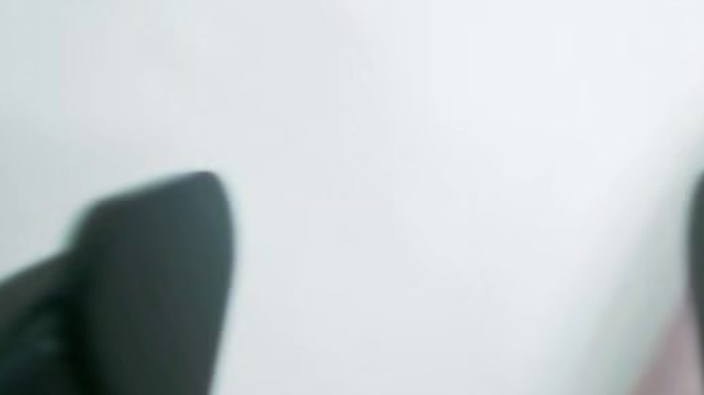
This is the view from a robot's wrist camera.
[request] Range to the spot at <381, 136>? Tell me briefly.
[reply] Estimated at 28.9 cm.
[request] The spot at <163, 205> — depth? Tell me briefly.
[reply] It's about 9.5 cm away.
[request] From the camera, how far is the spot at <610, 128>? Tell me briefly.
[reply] Roughly 25.9 cm from the viewpoint.
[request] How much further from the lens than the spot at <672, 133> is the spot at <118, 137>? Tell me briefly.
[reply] by 7.8 cm
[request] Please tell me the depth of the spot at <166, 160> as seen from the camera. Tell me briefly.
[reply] That's 31.9 cm.
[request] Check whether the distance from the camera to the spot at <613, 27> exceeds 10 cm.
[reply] Yes.
